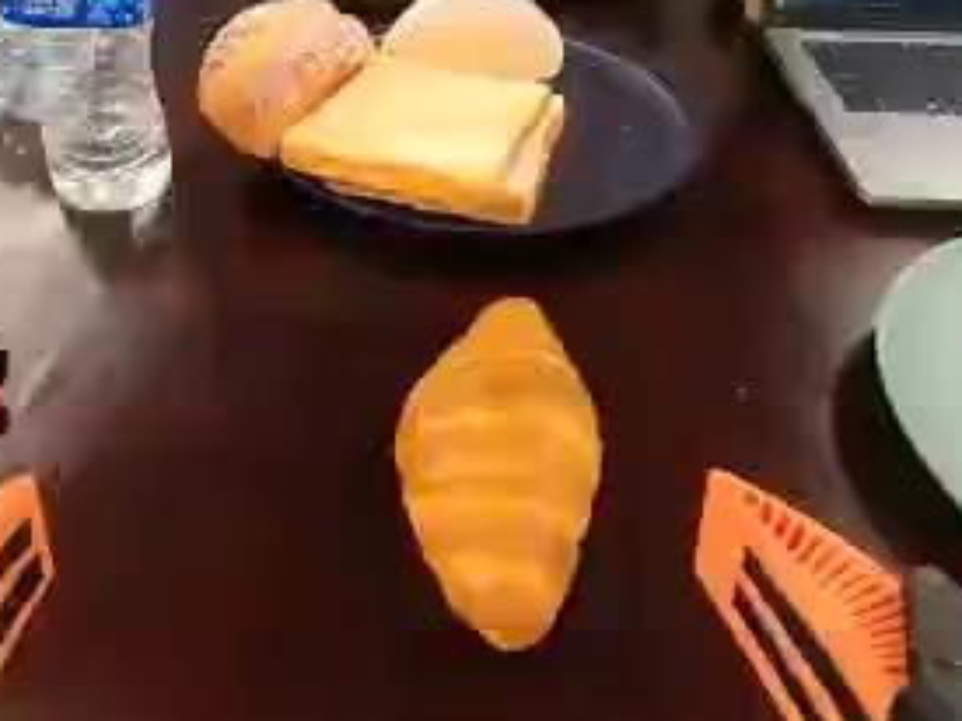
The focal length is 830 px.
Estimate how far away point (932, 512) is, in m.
0.282
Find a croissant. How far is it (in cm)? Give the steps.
Location: (498, 453)
Opposite edges: (447, 349), (565, 600)
Size in the image = √((565 - 447)² + (600 - 349)²) = 277 px
True size ≈ 9.2 cm
Depth = focal length · true size / size in the image = 830 · 9.2 / 277 = 27.6 cm
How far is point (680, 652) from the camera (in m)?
0.247
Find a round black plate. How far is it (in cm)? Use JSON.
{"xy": [631, 145], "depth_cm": 46.3}
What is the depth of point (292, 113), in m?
0.416
